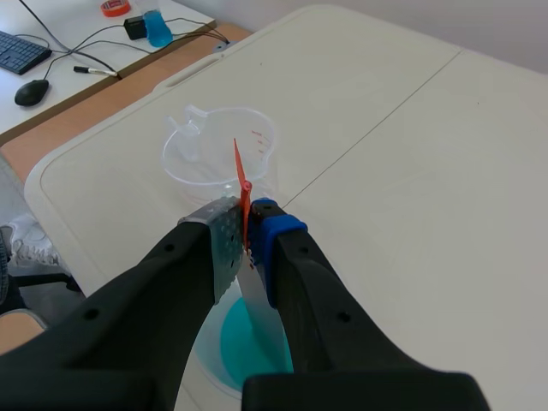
Operator: Rebuilding this photo as paper cutout layers, should the mouse at [31, 93] be placed behind the handle at [208, 60]?
Robot: yes
Operator: If this photo were rotated 90 degrees clockwise, would the mouse at [31, 93] be above or below the handle at [208, 60]?
Robot: above
Operator: If image x increased to the left instead, would the x of the handle at [208, 60] minus the x of the mouse at [31, 93] be positive or negative?
Robot: negative
Operator: Using clock directions with 12 straight ahead, is the blue solution at [158, 33] nearer 9 o'clock or 3 o'clock for someone in front of the camera facing it?
Robot: 3 o'clock
Operator: Suppose a radar at the camera lens pinged once. Would the echo off the mouse at [31, 93] arrive before the echo off the handle at [208, 60]?
Robot: no
